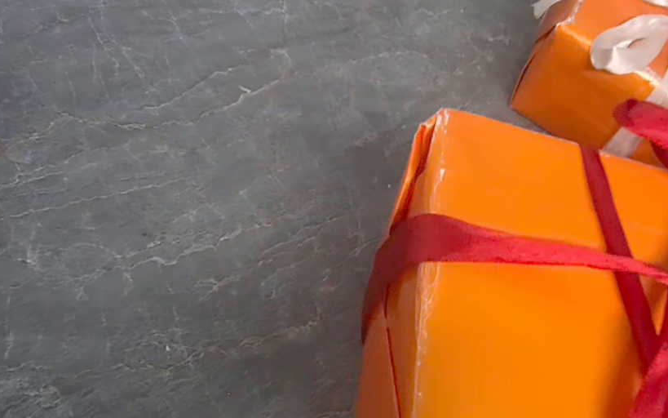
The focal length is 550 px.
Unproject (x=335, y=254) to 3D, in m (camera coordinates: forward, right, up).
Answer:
(0.315, 0.003, -0.025)

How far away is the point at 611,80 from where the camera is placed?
32.3 centimetres

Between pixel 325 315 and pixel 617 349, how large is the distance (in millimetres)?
153

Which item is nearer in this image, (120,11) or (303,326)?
(303,326)

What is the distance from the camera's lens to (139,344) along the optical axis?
0.914 ft

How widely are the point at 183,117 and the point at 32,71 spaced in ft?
0.283

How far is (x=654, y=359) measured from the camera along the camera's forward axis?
181 mm

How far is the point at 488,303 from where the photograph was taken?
0.191 meters

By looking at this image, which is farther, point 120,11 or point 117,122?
point 120,11

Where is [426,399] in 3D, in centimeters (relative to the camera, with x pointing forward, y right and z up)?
(17.2, 3.1, -5.8)

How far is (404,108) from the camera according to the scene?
0.374 meters

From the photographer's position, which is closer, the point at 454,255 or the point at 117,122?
the point at 454,255

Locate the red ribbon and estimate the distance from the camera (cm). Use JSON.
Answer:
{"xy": [516, 250], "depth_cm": 19.4}

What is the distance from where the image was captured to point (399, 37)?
0.405 metres

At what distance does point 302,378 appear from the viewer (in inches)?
11.02

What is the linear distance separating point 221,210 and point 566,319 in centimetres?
19.8

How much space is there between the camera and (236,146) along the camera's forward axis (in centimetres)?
34.1

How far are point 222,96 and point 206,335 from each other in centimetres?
14.4
